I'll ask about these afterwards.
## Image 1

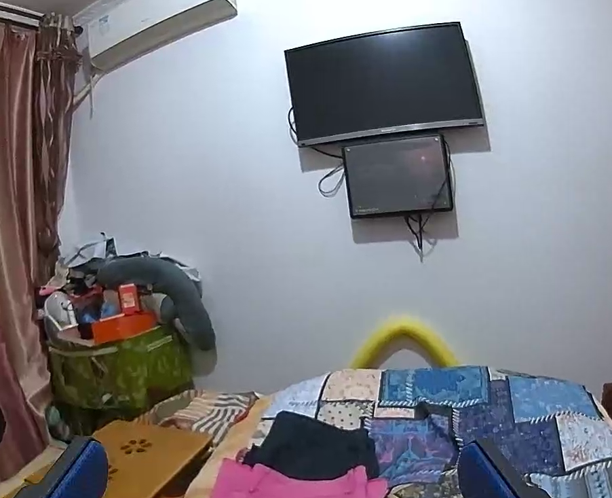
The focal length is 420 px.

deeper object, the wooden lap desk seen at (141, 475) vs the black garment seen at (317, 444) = The wooden lap desk.
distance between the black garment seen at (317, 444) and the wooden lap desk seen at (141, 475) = 1.3 feet.
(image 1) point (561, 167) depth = 4.6 feet.
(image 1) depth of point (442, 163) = 4.8 feet.
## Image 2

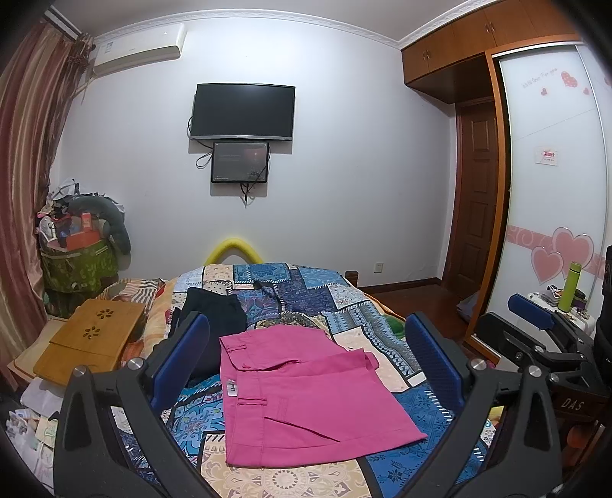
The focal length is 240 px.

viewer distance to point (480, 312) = 3.9 feet.
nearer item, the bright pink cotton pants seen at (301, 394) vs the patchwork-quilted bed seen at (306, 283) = The bright pink cotton pants.
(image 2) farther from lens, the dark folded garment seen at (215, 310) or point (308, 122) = Point (308, 122).
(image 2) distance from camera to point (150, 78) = 3.8 feet.
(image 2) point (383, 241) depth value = 6.7 feet.
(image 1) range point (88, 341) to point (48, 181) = 3.1 feet.
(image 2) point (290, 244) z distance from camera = 5.9 feet.
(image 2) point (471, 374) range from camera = 0.2 feet.
